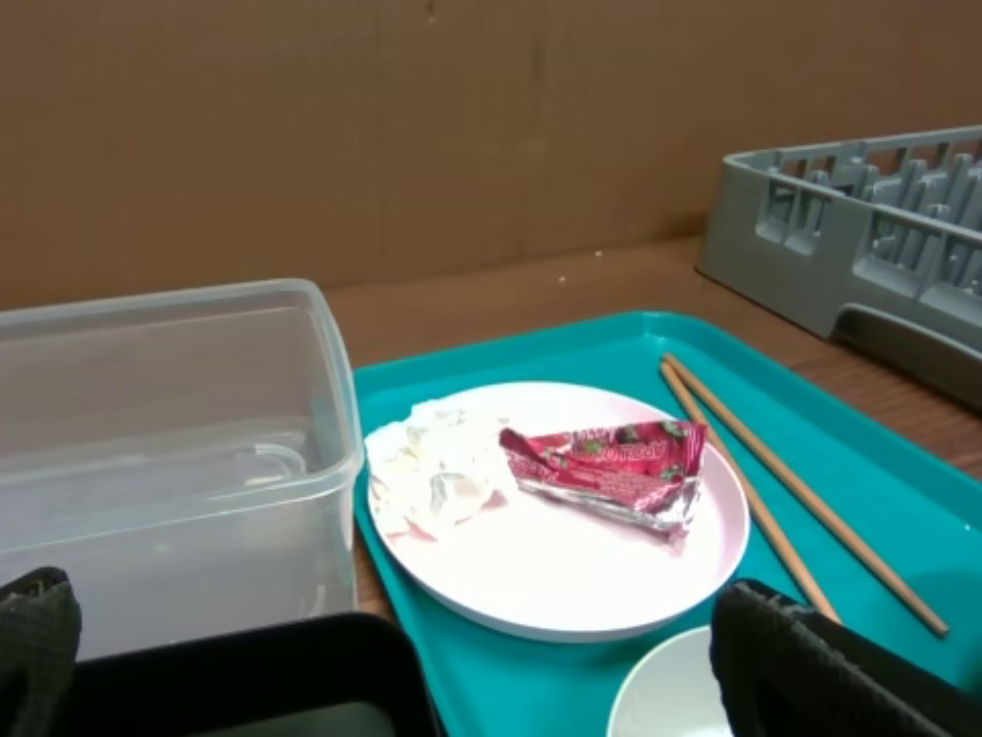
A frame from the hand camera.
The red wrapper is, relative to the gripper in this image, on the right.
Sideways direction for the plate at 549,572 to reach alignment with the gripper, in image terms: left.
